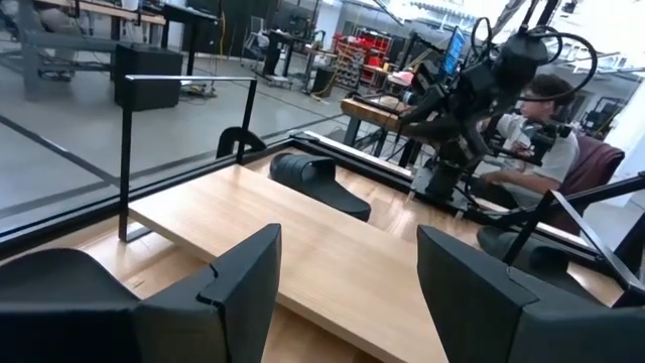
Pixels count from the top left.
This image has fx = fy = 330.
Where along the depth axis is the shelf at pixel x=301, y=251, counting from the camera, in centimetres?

36.8 cm

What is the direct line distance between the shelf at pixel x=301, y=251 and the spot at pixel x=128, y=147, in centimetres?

20.9 cm

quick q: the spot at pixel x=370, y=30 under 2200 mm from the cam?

no

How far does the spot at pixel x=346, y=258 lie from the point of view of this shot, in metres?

0.378 m

